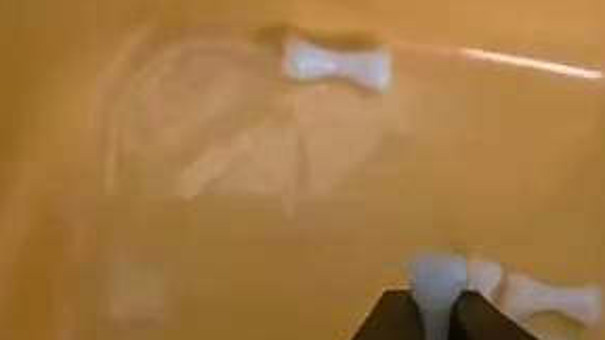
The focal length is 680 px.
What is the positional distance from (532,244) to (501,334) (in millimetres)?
80

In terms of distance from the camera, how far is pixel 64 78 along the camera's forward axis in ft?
0.449

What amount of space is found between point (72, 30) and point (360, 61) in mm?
59

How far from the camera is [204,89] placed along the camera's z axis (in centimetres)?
14.9

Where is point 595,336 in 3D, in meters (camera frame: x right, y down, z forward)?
(0.071, 0.041, 0.156)

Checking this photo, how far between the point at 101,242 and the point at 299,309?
4.3cm

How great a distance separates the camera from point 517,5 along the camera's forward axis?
0.139m

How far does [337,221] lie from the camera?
0.493ft

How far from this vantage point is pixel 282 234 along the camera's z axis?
148 millimetres

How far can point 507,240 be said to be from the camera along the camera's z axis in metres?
0.156

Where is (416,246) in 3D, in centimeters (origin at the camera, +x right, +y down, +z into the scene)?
(2.6, 1.7, 15.2)

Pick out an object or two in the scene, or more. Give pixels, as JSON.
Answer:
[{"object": "whitish trinket", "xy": [435, 273]}]

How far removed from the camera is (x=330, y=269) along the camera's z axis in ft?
0.488

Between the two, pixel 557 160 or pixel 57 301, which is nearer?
pixel 57 301

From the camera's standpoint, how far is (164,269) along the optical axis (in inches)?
5.65

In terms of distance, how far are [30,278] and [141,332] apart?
2.4cm
